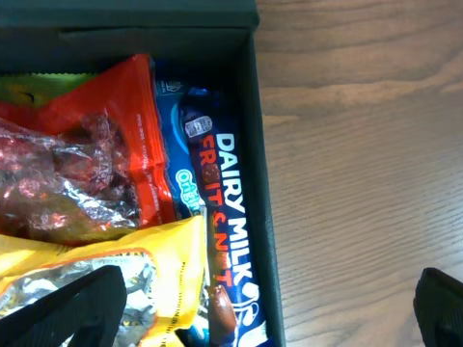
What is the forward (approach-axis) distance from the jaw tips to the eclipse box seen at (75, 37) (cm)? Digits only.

6.8

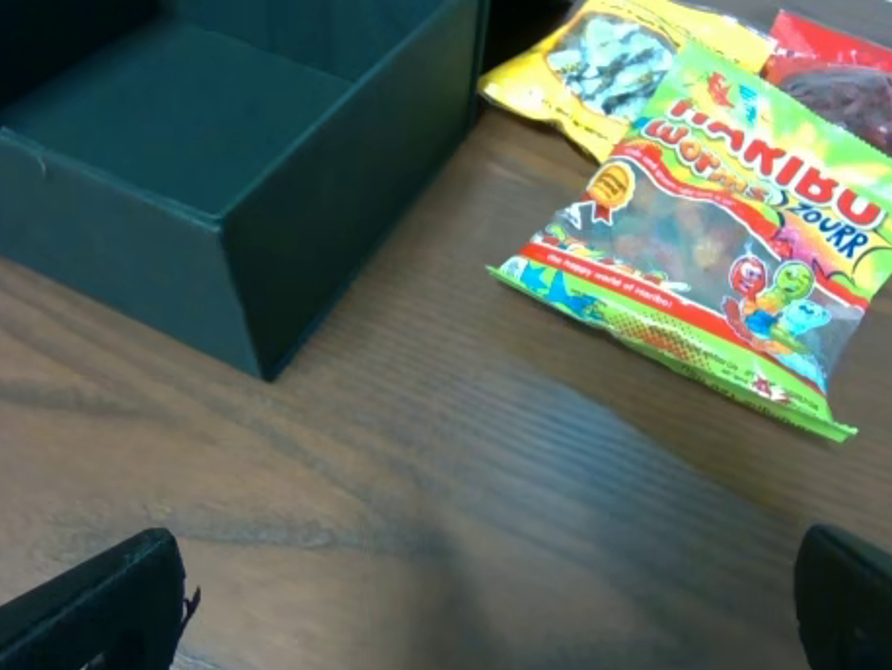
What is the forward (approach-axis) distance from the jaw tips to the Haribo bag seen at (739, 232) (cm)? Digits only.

19.2

